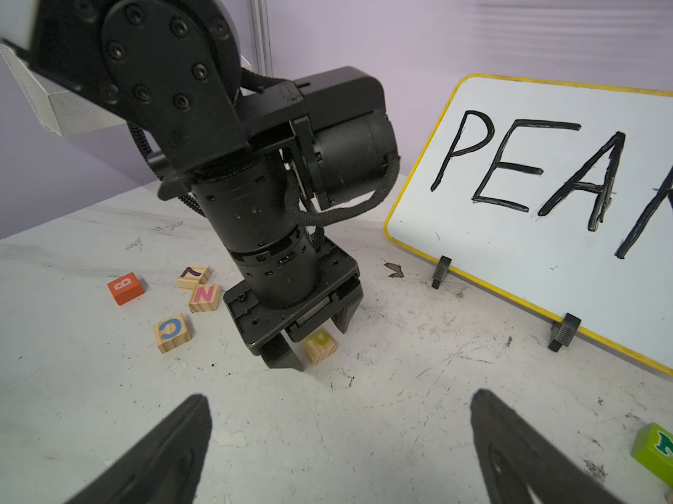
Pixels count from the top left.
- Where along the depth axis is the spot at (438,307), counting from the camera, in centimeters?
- About 35.3 cm.
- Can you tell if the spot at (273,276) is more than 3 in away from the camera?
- Yep.
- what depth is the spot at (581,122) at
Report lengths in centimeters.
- About 35.0 cm.
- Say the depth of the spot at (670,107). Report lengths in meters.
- About 0.315 m.
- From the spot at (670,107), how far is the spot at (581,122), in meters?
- About 0.079 m.
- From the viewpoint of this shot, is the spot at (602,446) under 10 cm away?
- Nope.
